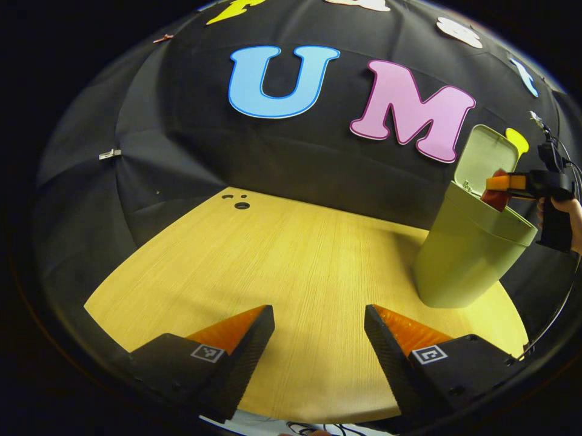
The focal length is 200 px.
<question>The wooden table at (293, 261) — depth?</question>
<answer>0.448 m</answer>
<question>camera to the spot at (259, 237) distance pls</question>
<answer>0.521 m</answer>
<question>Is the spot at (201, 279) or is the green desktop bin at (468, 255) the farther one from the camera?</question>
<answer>The spot at (201, 279)</answer>
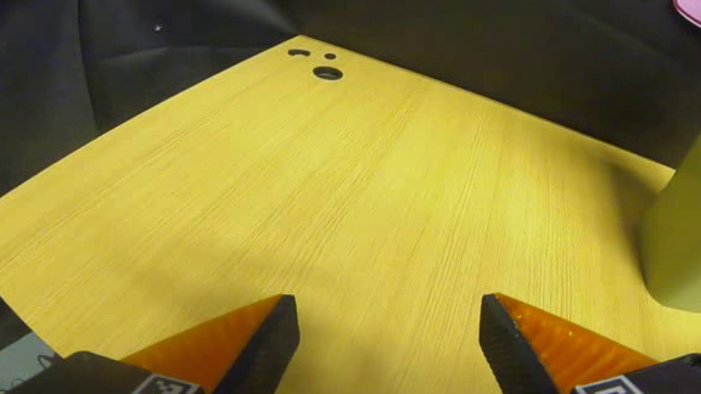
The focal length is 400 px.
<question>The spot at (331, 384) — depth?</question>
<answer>0.272 m</answer>
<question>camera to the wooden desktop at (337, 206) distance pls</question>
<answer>0.424 m</answer>
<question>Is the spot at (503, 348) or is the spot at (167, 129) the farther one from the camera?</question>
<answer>The spot at (167, 129)</answer>
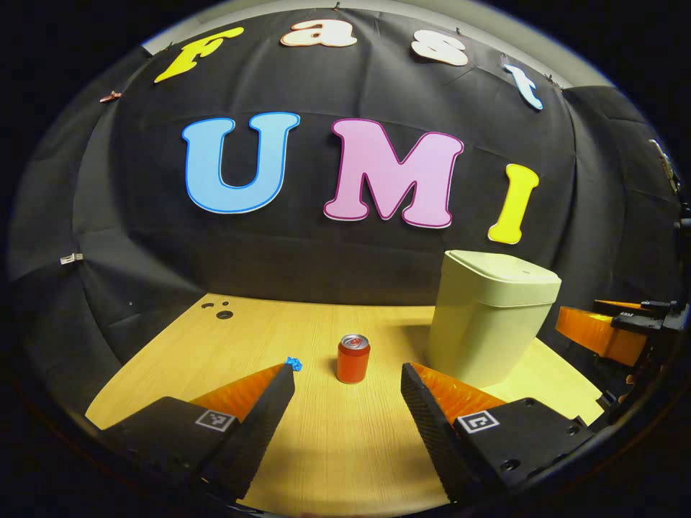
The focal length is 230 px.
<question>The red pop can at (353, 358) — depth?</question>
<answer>0.379 m</answer>
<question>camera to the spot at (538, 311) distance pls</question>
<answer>0.275 m</answer>
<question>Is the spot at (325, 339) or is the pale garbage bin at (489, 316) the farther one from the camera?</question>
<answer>The spot at (325, 339)</answer>
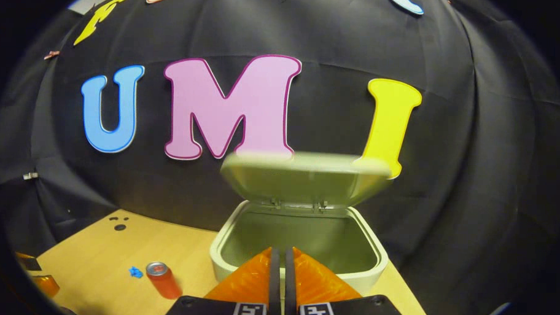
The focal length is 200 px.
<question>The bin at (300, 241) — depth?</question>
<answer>0.321 m</answer>
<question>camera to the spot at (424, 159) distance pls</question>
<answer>0.447 m</answer>
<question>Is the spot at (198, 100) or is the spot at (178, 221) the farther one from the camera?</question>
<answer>The spot at (178, 221)</answer>
